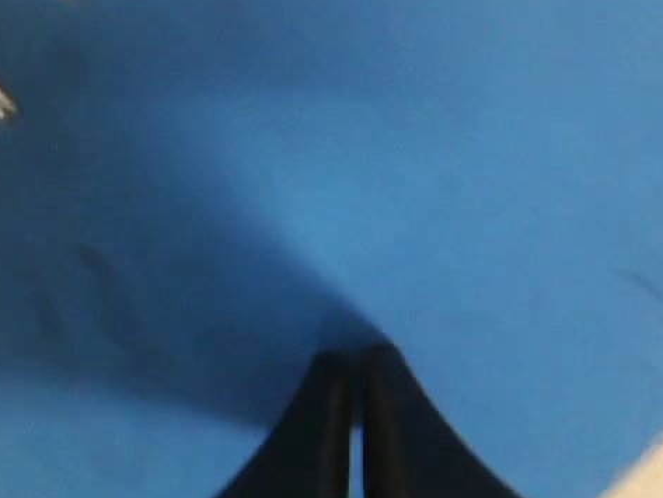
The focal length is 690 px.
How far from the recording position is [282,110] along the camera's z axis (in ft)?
0.381

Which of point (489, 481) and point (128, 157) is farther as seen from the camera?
point (128, 157)

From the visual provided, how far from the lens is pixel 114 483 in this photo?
133 millimetres

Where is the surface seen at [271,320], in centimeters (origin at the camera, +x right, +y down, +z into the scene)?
(-1.1, 1.3, 12.7)

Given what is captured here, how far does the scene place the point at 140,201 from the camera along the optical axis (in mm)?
121

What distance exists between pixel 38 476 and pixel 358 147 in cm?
8.5

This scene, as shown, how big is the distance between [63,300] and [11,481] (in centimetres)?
3.6

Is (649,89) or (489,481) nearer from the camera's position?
(489,481)

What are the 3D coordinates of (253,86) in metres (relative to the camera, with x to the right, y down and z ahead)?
(-0.013, -0.027, 0.115)

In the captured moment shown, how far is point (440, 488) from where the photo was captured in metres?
0.076

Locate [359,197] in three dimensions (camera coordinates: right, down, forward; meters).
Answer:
(0.005, -0.009, 0.121)

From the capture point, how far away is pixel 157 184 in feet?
0.393

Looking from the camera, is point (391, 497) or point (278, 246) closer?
point (391, 497)

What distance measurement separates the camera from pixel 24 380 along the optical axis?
12.9 cm

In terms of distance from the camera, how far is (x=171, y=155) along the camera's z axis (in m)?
0.118

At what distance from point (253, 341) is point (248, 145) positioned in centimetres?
3.6

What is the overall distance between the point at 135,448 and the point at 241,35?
0.077 metres

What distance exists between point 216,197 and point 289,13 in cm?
3.3

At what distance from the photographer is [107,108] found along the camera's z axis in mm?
117

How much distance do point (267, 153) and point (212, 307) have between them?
30 mm

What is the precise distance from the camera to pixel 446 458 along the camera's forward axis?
83 mm
